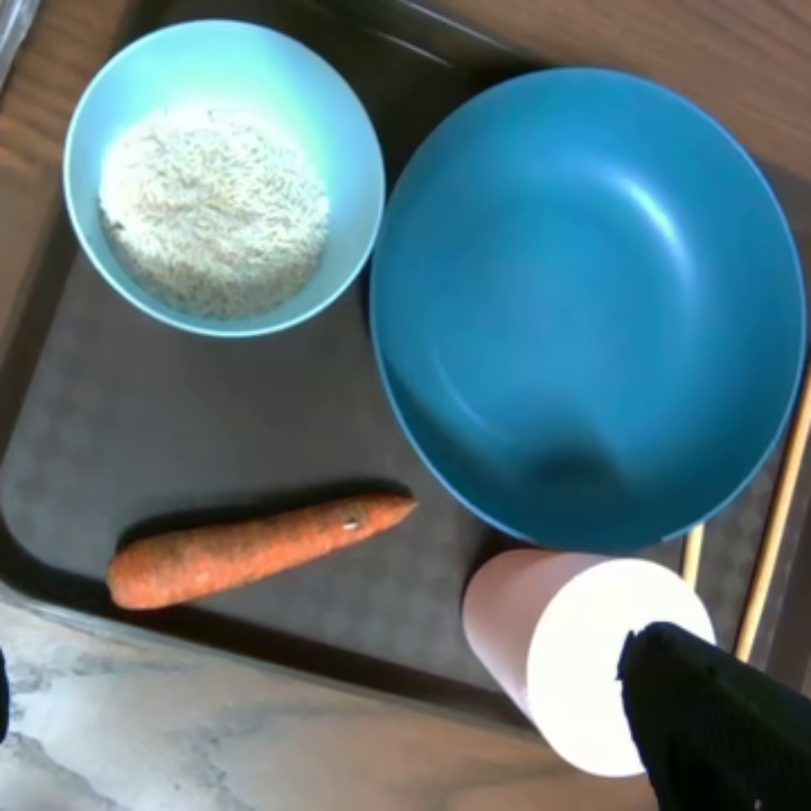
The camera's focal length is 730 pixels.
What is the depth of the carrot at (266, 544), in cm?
30.3
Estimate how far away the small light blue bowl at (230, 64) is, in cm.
27.6
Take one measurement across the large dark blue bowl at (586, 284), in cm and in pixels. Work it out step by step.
True span ≈ 20.0 cm
Edges: (512, 83), (664, 538)
Span in pixels = √((664 - 512)² + (538 - 83)²) = 480 px
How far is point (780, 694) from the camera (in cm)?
7.1
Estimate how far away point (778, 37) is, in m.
0.380
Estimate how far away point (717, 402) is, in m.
0.334
